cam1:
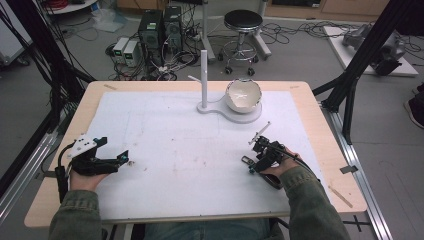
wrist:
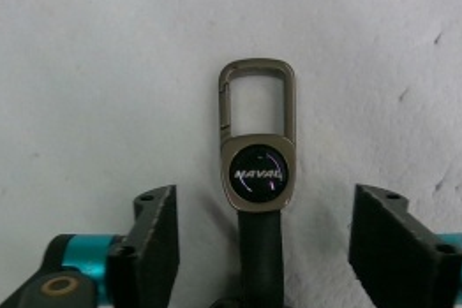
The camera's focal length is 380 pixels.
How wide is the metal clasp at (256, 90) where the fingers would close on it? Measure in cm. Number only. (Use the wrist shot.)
2
